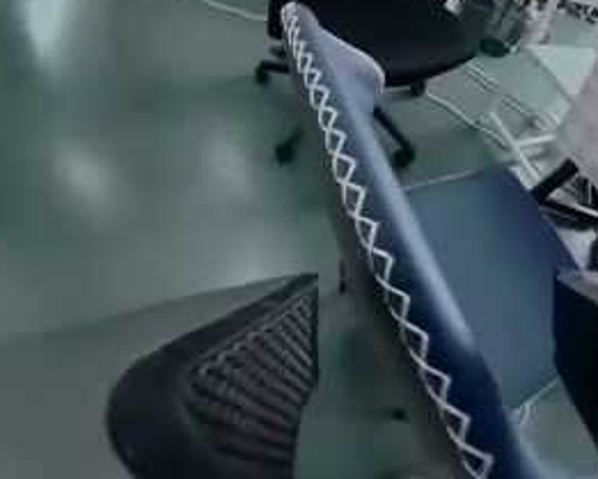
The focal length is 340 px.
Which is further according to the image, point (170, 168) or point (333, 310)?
point (170, 168)

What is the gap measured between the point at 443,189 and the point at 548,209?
737mm

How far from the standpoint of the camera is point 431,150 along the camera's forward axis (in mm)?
1161

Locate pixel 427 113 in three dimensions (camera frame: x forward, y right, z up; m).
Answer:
(1.240, 0.484, 0.482)

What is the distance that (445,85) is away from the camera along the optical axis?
1325mm

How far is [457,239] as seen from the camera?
0.568 m

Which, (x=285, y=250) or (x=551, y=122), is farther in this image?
(x=551, y=122)

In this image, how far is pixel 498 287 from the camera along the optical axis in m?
0.533

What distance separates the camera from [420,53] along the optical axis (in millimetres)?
749

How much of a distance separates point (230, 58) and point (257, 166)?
54.4 cm

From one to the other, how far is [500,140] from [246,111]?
0.990 m

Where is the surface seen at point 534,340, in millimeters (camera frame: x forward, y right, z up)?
(492, 353, -190)

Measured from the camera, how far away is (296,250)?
1012 mm

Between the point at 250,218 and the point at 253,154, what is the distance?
8.73 inches

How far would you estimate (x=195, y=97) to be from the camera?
1.228m

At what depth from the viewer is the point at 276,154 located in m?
1.134

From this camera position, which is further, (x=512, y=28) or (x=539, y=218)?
(x=512, y=28)

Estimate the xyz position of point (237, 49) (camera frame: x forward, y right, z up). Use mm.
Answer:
(1355, -302, 747)

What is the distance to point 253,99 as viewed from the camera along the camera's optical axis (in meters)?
1.237

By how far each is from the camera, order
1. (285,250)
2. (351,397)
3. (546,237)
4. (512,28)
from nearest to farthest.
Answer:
1. (546,237)
2. (351,397)
3. (285,250)
4. (512,28)

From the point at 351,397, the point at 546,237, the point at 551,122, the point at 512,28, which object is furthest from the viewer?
the point at 512,28

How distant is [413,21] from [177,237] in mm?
887

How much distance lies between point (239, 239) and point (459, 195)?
0.621 metres
